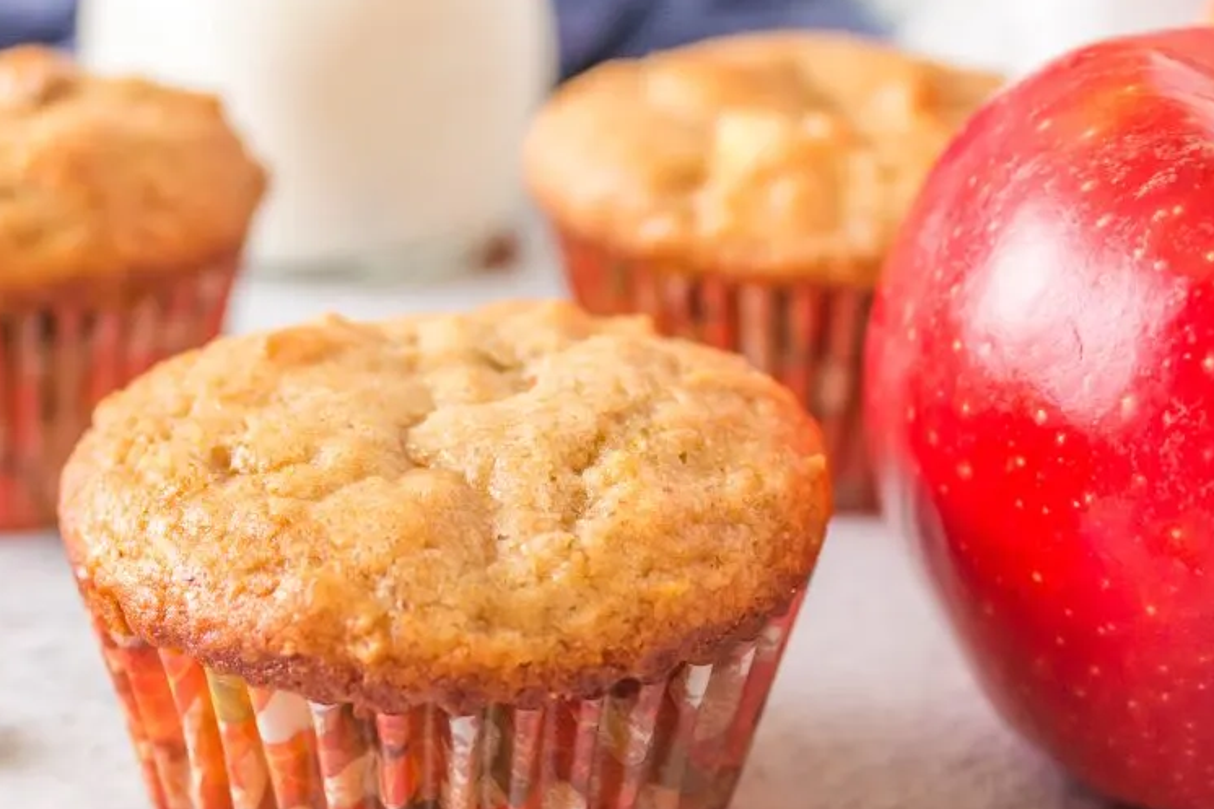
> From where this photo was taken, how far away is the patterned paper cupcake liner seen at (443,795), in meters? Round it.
0.29 m
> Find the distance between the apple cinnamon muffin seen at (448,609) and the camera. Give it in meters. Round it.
0.28 m
